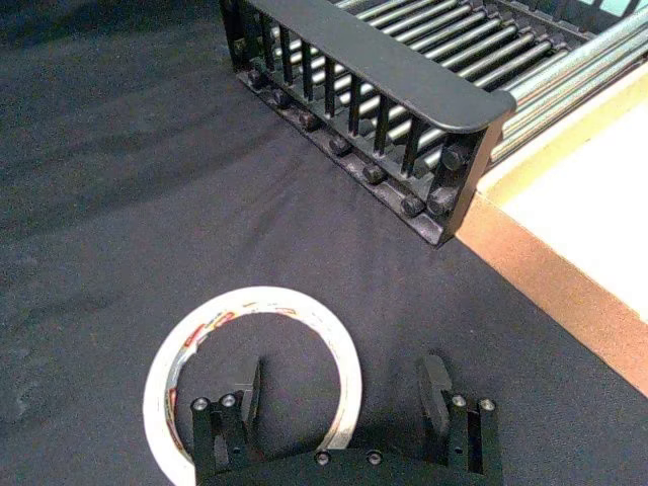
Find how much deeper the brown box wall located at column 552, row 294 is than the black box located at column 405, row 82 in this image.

1 inch

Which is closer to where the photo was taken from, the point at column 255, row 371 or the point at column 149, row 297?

The point at column 255, row 371

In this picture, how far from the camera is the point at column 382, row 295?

8 inches

